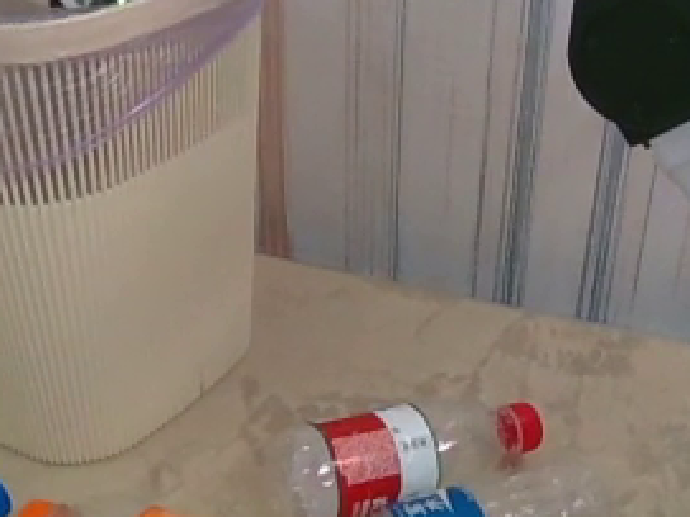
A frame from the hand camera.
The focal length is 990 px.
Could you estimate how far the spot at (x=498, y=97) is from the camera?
Approximately 78.3 cm.
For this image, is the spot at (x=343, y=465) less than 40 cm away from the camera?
No.
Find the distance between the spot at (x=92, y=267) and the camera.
Approximately 56.6 cm.
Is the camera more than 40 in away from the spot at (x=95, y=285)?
No.
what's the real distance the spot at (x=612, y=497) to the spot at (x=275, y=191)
Approximately 42.8 cm.
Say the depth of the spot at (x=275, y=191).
Approximately 91.1 cm.
